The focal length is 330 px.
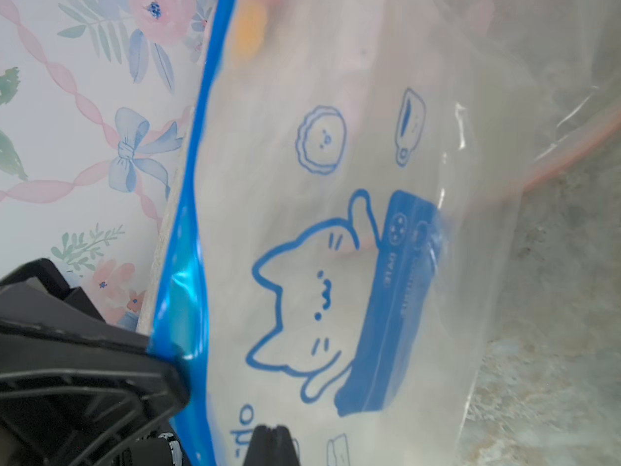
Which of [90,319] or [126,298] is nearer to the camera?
[90,319]

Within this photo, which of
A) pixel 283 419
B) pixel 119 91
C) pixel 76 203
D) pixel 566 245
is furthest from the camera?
pixel 119 91

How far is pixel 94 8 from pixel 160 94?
0.156 m

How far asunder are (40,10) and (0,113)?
167 mm

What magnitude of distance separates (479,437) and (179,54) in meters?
0.738

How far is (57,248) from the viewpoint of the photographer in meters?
0.532

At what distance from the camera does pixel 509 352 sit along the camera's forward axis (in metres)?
0.204

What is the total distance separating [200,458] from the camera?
10.5 centimetres

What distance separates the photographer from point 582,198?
0.201 meters

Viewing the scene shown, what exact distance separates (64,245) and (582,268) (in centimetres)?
67.0

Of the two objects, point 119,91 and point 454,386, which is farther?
point 119,91

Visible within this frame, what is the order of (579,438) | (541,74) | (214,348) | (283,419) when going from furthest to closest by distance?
(541,74) → (579,438) → (283,419) → (214,348)

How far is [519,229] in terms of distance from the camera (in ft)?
0.708

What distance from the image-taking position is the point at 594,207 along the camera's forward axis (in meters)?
0.197

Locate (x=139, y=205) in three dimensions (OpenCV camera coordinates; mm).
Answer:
(-337, -49, 623)

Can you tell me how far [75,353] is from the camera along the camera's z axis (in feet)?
0.292

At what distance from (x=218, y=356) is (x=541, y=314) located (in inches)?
7.31

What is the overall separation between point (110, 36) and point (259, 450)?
2.339ft

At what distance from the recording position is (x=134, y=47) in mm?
606

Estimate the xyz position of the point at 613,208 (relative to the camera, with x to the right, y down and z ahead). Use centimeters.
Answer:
(15.4, -1.1, 19.1)

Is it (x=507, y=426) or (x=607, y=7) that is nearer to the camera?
(x=507, y=426)

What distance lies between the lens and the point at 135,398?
0.092 m

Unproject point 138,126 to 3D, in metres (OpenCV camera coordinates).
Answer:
(-0.330, -0.188, 0.617)
